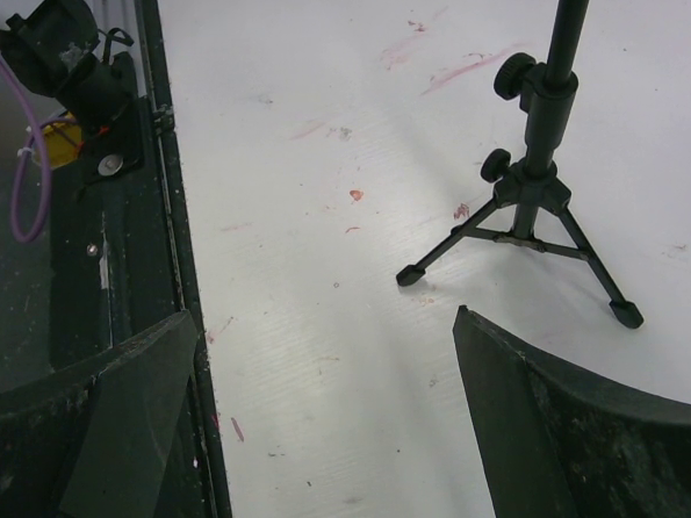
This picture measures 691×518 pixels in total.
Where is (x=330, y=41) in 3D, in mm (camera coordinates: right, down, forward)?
(-17, -241, 503)

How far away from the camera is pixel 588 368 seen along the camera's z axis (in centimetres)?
30.1

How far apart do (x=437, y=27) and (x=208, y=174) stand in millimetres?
282

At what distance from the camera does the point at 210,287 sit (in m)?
0.397

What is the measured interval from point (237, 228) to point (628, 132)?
13.46 inches

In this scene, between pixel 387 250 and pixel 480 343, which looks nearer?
pixel 480 343

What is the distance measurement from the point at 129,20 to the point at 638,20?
0.612m

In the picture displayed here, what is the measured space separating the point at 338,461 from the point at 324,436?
0.78 inches

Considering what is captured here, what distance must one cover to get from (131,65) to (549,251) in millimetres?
530

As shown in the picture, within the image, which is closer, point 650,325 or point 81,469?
point 81,469

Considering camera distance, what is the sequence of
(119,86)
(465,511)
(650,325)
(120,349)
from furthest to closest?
(119,86)
(650,325)
(465,511)
(120,349)

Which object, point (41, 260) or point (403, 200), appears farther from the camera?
point (41, 260)

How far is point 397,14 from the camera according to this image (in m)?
0.497

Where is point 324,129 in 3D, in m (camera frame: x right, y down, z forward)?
(-0.021, -0.127, 0.448)

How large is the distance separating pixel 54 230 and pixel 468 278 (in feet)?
1.375

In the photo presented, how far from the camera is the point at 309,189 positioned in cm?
41.9

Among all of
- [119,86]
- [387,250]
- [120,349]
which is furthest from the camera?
[119,86]

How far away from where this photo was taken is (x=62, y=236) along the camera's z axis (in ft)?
1.521

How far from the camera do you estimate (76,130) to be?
0.531 m

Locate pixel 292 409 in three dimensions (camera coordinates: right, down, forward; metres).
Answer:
(-0.039, 0.111, 0.334)

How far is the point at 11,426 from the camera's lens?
0.221 ft

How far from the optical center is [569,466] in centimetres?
7.5

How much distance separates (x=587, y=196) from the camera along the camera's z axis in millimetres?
354
